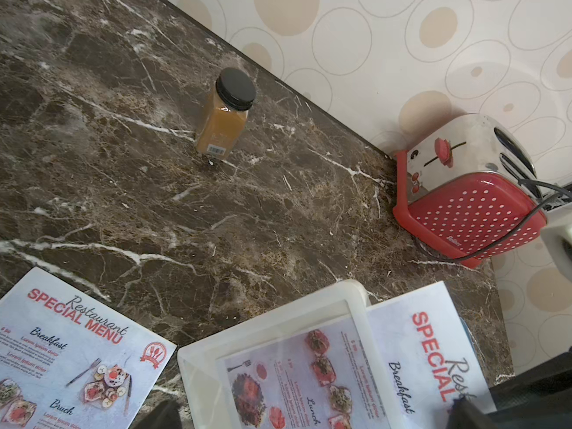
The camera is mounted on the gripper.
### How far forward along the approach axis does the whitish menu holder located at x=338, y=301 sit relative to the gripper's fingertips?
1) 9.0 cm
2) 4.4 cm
1)

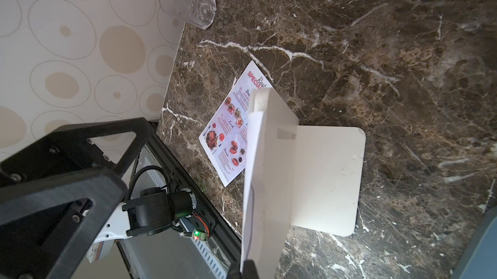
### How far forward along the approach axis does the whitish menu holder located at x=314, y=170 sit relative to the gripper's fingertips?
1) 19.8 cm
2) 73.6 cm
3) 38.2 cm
1)

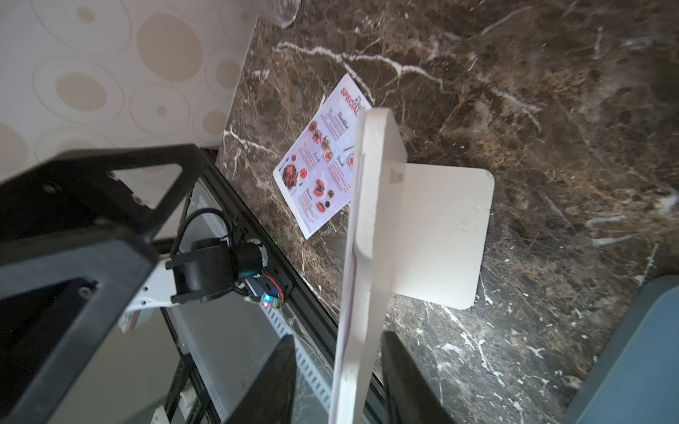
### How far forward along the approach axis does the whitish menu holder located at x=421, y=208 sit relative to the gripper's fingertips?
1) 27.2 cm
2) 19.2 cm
2)

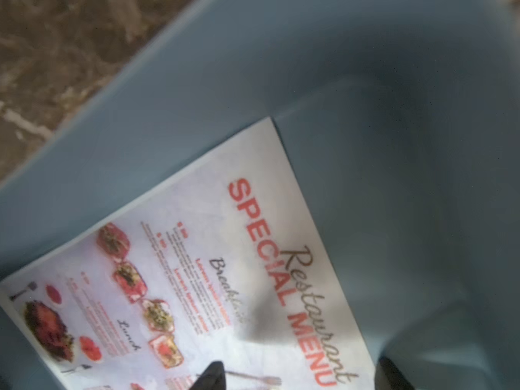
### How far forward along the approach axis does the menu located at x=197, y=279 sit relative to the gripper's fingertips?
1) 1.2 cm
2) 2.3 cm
2)

